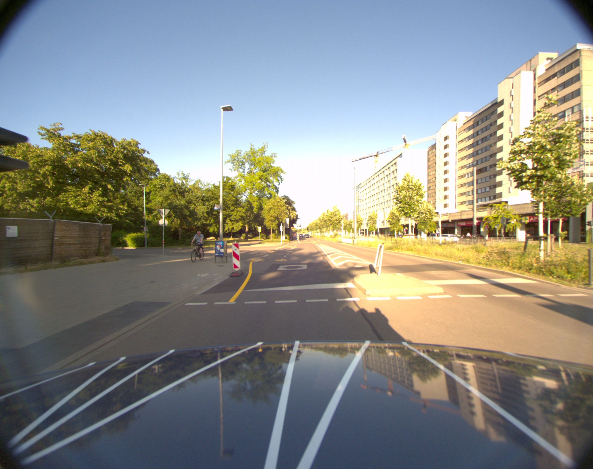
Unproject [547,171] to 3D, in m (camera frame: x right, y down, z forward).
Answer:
(8.88, -2.32, 7.39)

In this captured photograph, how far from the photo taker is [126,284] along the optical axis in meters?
7.11

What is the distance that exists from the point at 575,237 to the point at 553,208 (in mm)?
24326

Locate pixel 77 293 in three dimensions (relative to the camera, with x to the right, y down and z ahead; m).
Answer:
(-6.34, 1.64, 6.01)

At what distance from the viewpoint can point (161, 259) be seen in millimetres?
14632

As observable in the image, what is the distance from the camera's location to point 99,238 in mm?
11807

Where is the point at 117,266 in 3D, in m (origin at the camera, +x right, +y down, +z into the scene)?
(-9.28, 1.54, 10.71)

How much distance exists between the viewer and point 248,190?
146 feet

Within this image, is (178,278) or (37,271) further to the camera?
(37,271)

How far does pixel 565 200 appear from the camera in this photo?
16.1 meters

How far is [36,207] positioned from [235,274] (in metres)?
12.3

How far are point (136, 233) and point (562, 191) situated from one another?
49.6 metres

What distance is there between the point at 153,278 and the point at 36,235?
5.92 meters

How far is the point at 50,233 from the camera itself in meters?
9.36

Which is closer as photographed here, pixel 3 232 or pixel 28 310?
pixel 28 310

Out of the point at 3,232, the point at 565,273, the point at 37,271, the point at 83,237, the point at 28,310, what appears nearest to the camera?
the point at 28,310

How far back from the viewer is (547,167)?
24.1ft

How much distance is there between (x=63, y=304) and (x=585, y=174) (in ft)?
222

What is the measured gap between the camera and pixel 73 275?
27.6 ft

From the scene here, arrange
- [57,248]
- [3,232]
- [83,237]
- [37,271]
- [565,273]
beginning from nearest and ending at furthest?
[565,273] < [3,232] < [37,271] < [57,248] < [83,237]

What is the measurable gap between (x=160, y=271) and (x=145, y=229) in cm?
2453

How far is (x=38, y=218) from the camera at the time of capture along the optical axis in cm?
1070

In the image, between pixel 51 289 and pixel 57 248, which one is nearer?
pixel 51 289
